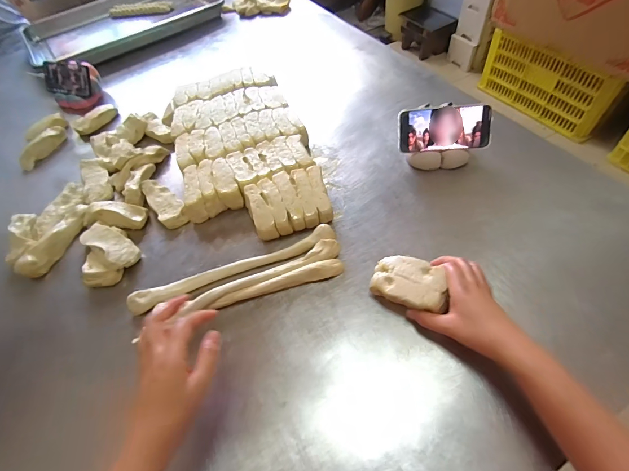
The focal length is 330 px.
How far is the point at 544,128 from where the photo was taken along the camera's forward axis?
1622 mm

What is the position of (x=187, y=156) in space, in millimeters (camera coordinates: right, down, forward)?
(-236, -147, 621)

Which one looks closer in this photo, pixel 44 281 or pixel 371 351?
pixel 371 351

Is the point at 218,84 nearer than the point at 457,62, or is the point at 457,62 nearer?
the point at 218,84

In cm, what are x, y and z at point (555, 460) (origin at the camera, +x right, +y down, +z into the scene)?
(25.5, 23.7, 35.7)

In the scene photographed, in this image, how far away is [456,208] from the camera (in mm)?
550

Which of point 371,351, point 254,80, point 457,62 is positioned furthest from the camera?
point 457,62

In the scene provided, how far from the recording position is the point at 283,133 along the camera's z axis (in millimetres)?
635

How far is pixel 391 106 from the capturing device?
708mm

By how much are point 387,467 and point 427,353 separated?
0.133m

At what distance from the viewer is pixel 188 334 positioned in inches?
14.32

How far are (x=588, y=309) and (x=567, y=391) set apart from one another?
18.1 centimetres

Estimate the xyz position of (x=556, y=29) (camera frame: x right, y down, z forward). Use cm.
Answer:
(102.3, -87.4, 137.8)

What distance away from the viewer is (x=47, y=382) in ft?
1.708

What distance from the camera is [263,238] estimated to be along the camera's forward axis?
1.761 feet

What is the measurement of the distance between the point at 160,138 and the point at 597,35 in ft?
5.408

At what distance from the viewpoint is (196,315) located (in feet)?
1.250

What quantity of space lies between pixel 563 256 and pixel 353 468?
40.9 centimetres

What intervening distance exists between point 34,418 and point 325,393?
44.6 cm

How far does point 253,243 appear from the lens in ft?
1.809

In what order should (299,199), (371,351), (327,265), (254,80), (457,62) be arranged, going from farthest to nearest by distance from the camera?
(457,62)
(254,80)
(299,199)
(327,265)
(371,351)

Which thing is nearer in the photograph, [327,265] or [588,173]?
[327,265]

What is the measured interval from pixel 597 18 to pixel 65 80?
1810 millimetres
